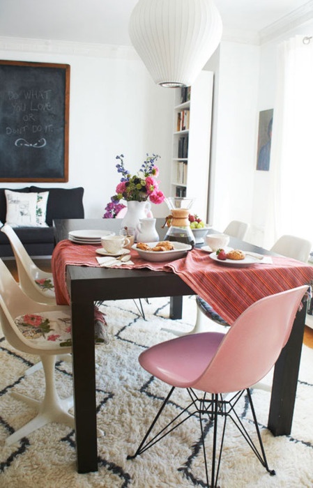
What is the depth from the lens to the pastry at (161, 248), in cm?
185.6
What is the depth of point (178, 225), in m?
2.13
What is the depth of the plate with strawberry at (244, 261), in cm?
182.3
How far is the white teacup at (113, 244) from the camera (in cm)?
193.1
